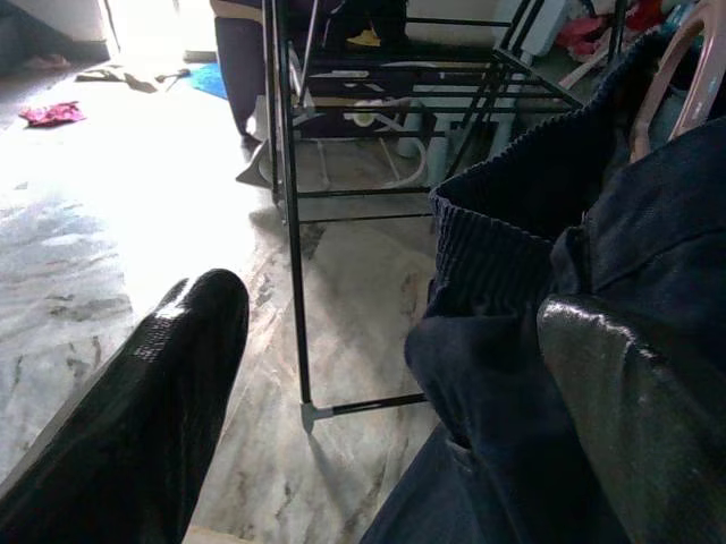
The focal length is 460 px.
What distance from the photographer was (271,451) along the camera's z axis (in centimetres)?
80.6

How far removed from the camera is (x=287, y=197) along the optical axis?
716mm

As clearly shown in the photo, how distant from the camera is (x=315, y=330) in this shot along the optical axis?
3.348 feet

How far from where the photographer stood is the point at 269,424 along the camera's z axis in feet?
2.761

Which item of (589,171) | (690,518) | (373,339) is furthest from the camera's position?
(373,339)

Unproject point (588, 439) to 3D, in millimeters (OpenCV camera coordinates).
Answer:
(40, 31, 84)

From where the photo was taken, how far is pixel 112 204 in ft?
4.281

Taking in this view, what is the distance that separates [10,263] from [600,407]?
135.2 centimetres

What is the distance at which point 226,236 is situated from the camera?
1.233 meters

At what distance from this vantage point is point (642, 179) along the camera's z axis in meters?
0.118

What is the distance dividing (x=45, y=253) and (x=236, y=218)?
18.36 inches

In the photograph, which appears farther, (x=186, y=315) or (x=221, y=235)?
(x=221, y=235)

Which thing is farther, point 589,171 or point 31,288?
point 31,288

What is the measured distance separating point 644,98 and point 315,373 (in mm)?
839

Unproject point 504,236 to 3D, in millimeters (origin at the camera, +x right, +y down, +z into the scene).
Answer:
(44, -11, 149)

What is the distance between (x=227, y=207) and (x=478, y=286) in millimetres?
1268

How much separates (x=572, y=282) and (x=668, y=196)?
1.27 inches

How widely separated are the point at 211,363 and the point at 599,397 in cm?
6.7

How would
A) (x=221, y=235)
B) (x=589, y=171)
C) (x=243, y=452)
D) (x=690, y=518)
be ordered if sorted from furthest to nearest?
(x=221, y=235), (x=243, y=452), (x=589, y=171), (x=690, y=518)

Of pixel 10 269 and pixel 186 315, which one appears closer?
pixel 186 315

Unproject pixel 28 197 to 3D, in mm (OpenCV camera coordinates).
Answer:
(-956, -205, 1299)

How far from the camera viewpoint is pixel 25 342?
930 millimetres

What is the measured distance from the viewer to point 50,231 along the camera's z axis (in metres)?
1.194
